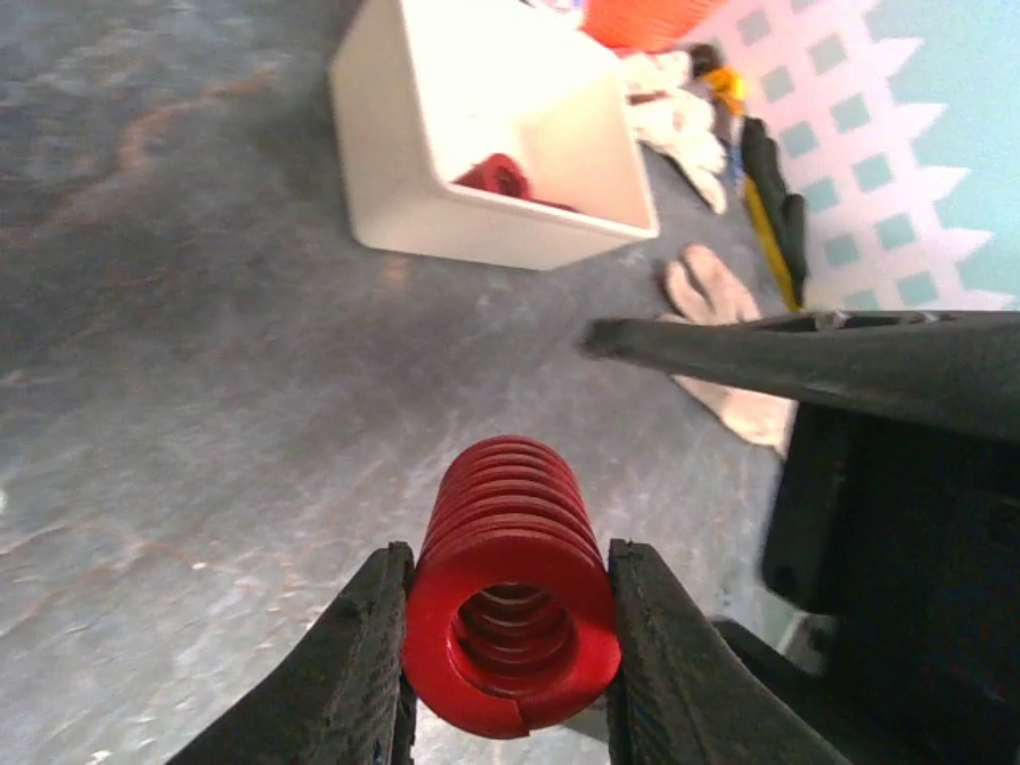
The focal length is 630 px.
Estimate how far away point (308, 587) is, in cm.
23.5
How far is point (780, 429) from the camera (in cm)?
52.3
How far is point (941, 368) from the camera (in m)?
0.10
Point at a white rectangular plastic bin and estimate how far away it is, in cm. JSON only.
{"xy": [443, 83], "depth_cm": 32.6}
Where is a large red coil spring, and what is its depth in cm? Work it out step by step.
Pixel: (512, 649)
Edge pixels: (413, 587), (609, 587)
Apparent span = 609 - 413 = 196 px
Real span ~ 2.7 cm
Distance = focal length * real span / apparent span = 630 * 2.7 / 196 = 8.7 cm
